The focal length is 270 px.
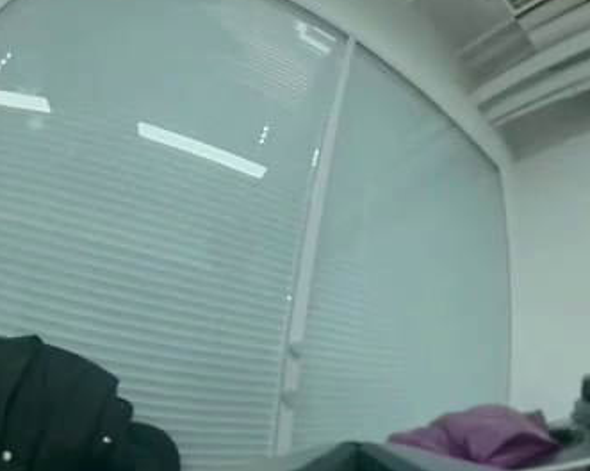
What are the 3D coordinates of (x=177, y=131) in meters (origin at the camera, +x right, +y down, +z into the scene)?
(-0.274, -0.250, 0.635)

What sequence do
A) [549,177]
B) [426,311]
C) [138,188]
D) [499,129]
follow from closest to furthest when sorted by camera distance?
[138,188] → [426,311] → [549,177] → [499,129]

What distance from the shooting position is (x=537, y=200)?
1.23 metres

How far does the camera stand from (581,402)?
10.1cm

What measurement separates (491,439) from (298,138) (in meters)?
0.79

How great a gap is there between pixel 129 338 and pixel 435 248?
0.94m

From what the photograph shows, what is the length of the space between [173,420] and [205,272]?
12.03 inches

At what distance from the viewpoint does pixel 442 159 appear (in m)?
1.09

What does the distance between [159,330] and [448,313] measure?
88.0 centimetres

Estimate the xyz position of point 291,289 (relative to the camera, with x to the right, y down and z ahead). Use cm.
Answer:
(-1.0, 12.4, 62.2)

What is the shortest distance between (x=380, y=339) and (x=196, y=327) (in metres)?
0.48

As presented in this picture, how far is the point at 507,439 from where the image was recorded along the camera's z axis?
82mm

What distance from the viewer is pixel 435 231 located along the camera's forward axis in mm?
920

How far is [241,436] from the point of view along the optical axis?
46.4 centimetres

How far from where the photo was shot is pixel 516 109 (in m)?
1.35

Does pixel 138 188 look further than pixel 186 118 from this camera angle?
No

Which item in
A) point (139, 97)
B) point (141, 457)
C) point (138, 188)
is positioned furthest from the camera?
point (139, 97)

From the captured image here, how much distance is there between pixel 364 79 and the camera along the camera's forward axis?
1.02 meters

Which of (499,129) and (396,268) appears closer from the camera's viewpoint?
(396,268)

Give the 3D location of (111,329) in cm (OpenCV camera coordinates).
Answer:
(-35.1, 15.4, 45.0)

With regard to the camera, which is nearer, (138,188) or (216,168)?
(138,188)

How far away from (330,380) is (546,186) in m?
1.67

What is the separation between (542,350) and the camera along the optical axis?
2.722ft
